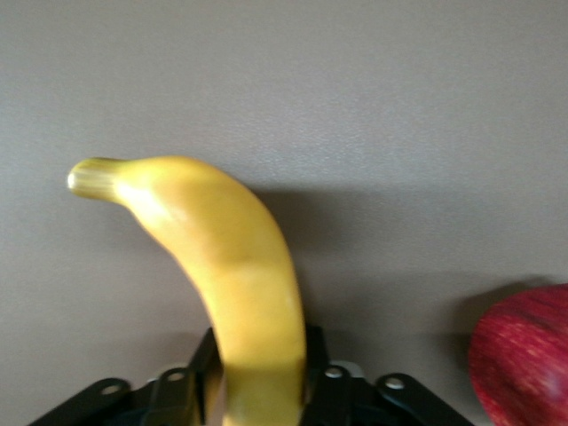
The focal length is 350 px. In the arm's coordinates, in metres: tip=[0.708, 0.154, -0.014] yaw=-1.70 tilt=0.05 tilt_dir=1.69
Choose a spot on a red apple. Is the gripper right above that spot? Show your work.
Red apple: at (519, 341)
Where the gripper would land: (265, 346)
Offset right in the picture ≈ 0.092 m
Offset up in the picture ≈ 0.023 m
Picture right, in the arm's axes = (cos(yaw), sin(yaw)) = (cos(-1.70), sin(-1.70)) = (-0.129, -0.992)
Picture up, in the arm's axes = (-sin(yaw), cos(yaw)) = (0.992, -0.129)
Move = offset right · picture right + offset up · picture up = 0.092 · (-0.129, -0.992) + 0.023 · (0.992, -0.129) = (0.011, -0.094) m
Goal = tip + move = (0.708, 0.154) + (0.011, -0.094) = (0.719, 0.060) m
Length of the move = √(0.011² + (-0.094)²) = 0.095 m
Lined up (within 0.02 m)? 0.095 ≥ 0.02, so no
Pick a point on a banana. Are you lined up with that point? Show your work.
Banana: at (211, 224)
Where the gripper would land: (265, 346)
Offset right in the picture ≈ -0.012 m
Offset up in the picture ≈ 0.064 m
Picture right, in the arm's axes = (cos(yaw), sin(yaw)) = (cos(-1.70), sin(-1.70)) = (-0.129, -0.992)
Picture up, in the arm's axes = (-sin(yaw), cos(yaw)) = (0.992, -0.129)
Move = offset right · picture right + offset up · picture up = -0.012 · (-0.129, -0.992) + 0.064 · (0.992, -0.129) = (0.065, 0.004) m
Goal = tip + move = (0.708, 0.154) + (0.065, 0.004) = (0.773, 0.158) m
Length of the move = √(0.065² + 0.004²) = 0.065 m
Lined up (within 0.02 m)? 0.065 ≥ 0.02, so no
